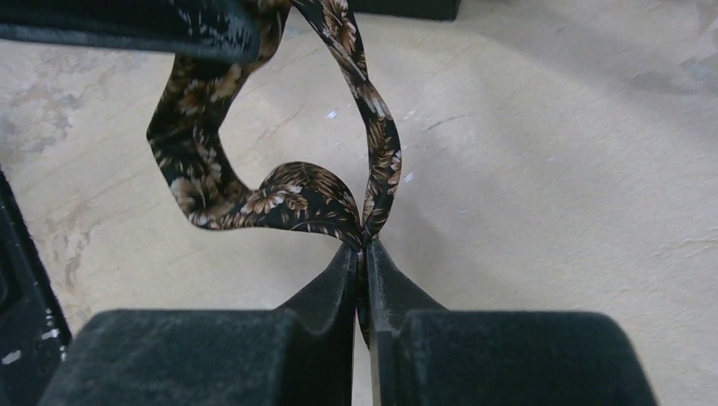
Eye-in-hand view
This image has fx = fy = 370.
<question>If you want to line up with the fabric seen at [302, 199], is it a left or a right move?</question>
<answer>left</answer>
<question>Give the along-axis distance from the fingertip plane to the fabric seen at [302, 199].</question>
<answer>~0.008 metres</answer>
